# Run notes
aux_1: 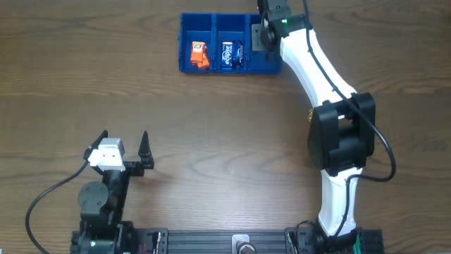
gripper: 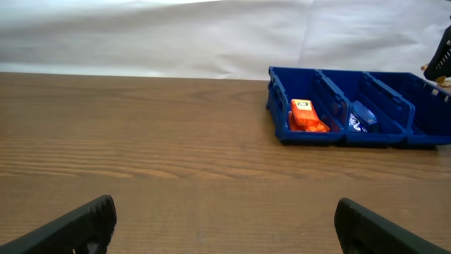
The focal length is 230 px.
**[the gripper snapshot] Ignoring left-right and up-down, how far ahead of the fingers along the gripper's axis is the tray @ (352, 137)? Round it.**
26 cm.

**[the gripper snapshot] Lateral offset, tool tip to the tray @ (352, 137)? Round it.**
Right 19 cm.

